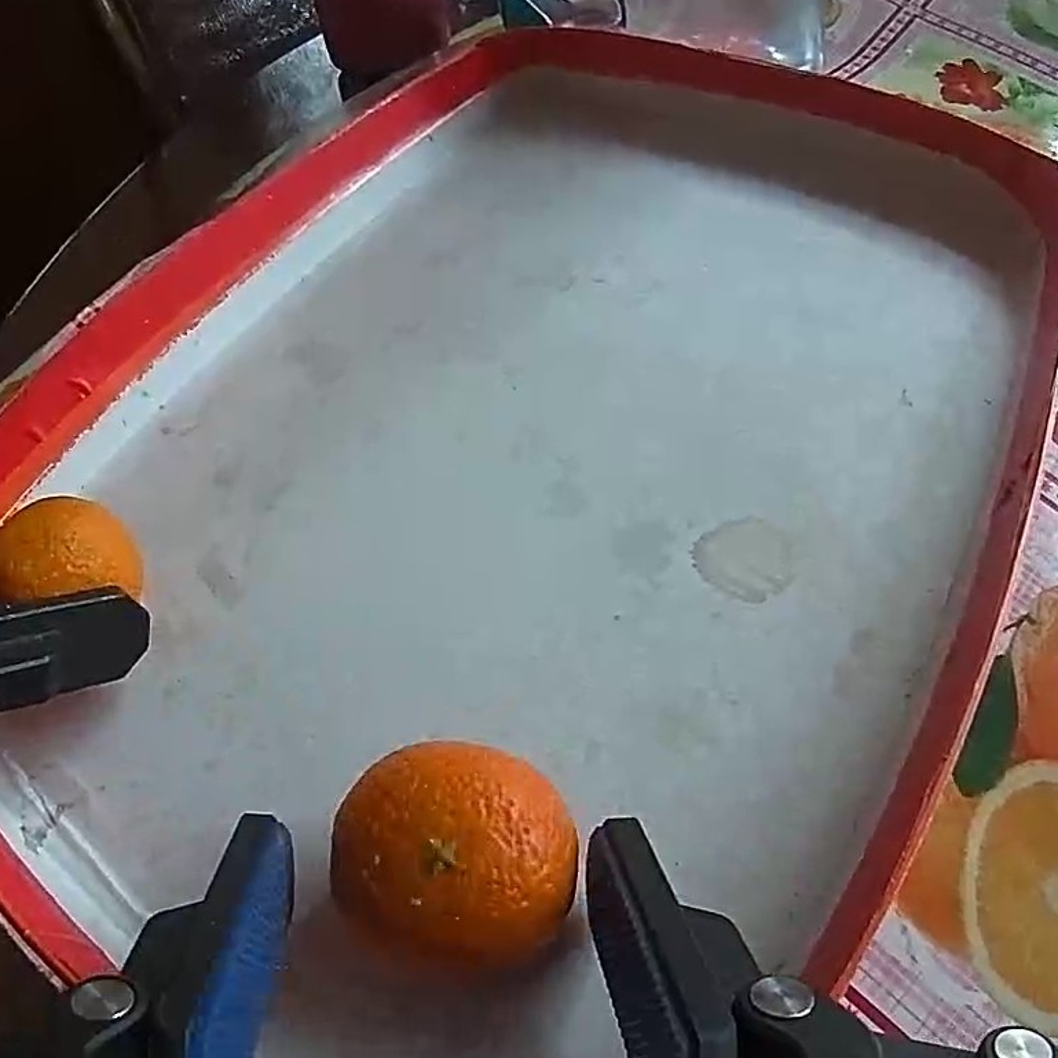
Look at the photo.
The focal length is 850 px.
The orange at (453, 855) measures 35 millimetres across.
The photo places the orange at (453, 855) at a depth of 109 millimetres.
